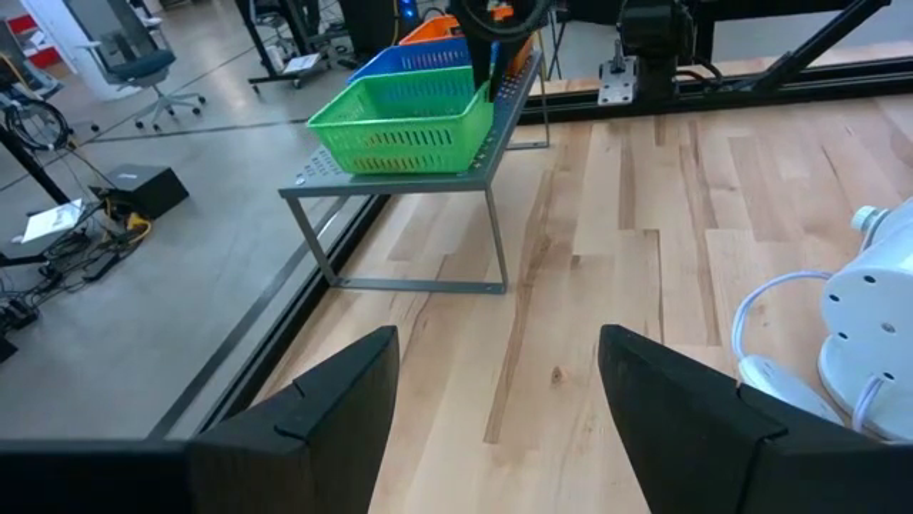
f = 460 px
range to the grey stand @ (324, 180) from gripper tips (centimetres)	38
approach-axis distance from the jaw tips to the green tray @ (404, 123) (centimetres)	29
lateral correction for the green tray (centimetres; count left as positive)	6
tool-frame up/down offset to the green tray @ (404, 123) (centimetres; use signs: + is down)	-3
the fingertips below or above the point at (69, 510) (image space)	above
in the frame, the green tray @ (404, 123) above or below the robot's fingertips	above
